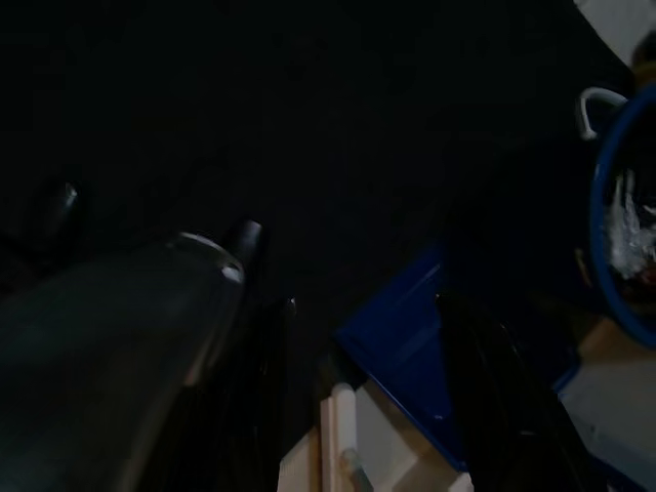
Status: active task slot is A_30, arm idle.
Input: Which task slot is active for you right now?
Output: Slot A_30
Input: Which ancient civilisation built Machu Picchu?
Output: The Inca
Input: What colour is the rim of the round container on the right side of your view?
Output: The rim of the round container is blue.
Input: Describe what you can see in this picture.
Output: It is a dim view with a round blue container holding some crinkled clear material on the right, a flat blue object near the middle, pale items along the bottom and dark gripper parts in front.
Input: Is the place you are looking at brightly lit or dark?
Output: It is a dark place, with most of the background almost black.
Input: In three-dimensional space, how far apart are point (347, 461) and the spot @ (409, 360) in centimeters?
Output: 18.2 centimeters
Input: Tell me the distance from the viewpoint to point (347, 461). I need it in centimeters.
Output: 52.1 centimeters
